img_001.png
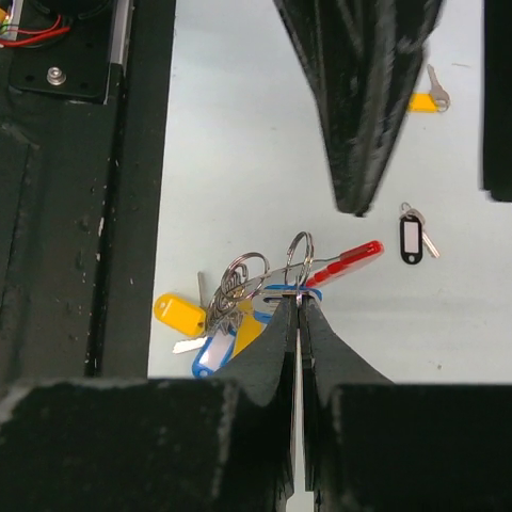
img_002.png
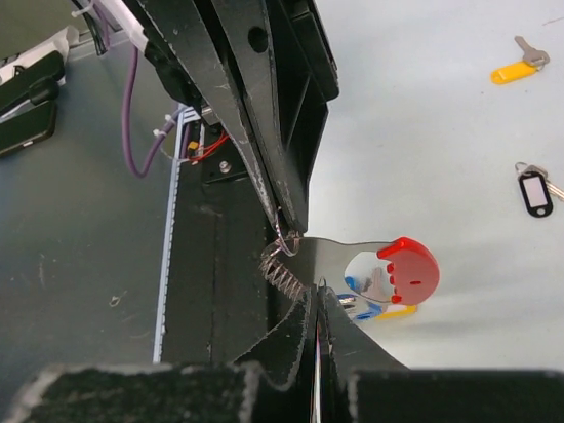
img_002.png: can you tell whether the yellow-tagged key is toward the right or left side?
right
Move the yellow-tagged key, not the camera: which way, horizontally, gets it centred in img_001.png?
right
